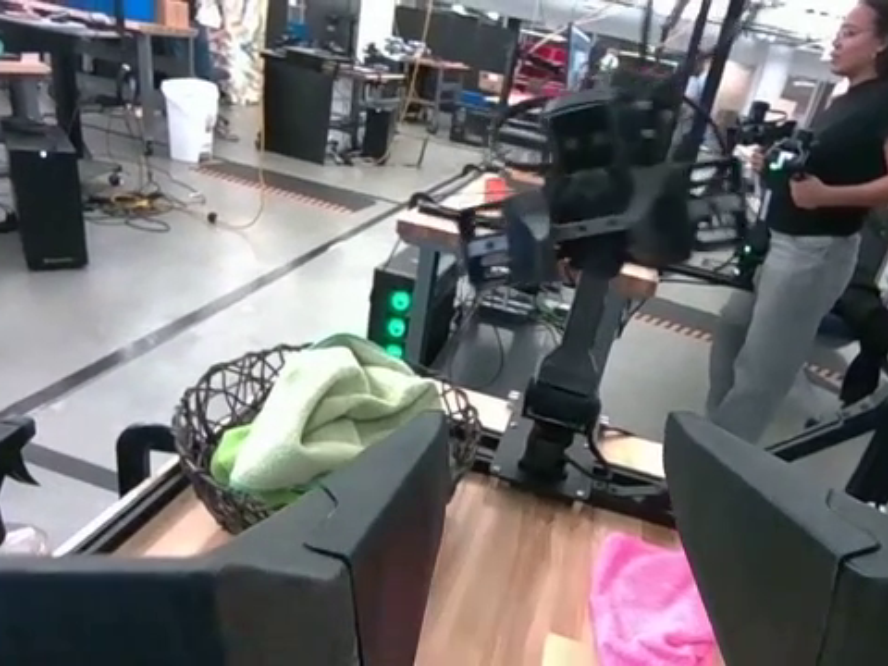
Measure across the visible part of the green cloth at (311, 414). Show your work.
True size ≈ 22.4 cm
Endpoints: (214, 477), (398, 360)
Size in the image = sqrt((398 - 214)^2 + (477 - 360)^2) = 218 px
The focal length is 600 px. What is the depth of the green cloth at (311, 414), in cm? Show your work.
Distance from the camera = focal length * true size / size in the image = 600 * 22.4 / 218 = 61.7 cm
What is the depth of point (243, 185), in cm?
480.5
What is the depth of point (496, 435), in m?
0.821
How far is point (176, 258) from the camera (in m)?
3.346
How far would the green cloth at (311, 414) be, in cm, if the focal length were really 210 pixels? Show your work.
Distance from the camera = focal length * true size / size in the image = 210 * 22.4 / 218 = 21.6 cm
